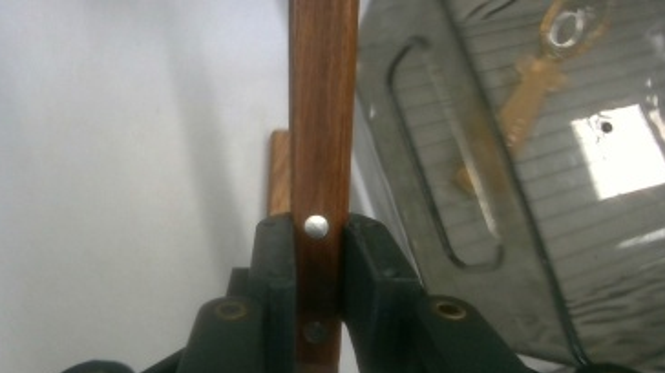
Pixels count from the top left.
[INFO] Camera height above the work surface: 176 mm
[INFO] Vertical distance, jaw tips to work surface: 66 mm
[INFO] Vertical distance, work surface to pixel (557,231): 0 mm
